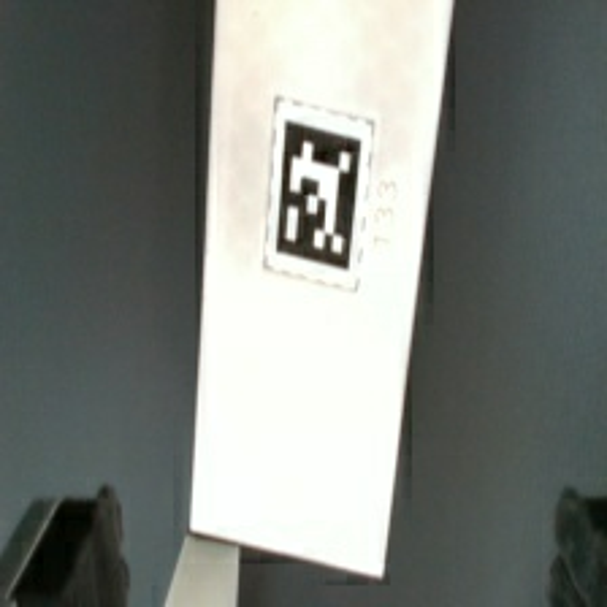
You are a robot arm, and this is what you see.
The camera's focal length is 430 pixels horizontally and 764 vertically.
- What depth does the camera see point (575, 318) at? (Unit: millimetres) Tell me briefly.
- The camera sees point (575, 318) at a depth of 147 mm.
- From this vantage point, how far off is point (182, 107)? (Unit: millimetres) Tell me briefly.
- Measured from the camera, point (182, 107) is 140 mm away.
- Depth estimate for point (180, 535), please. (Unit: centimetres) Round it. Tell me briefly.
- The camera is separated from point (180, 535) by 16 cm.
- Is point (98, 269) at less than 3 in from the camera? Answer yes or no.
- no
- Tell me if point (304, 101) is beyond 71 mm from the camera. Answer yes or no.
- yes
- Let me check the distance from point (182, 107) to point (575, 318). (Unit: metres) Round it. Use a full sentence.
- The actual distance between point (182, 107) and point (575, 318) is close to 0.14 m.
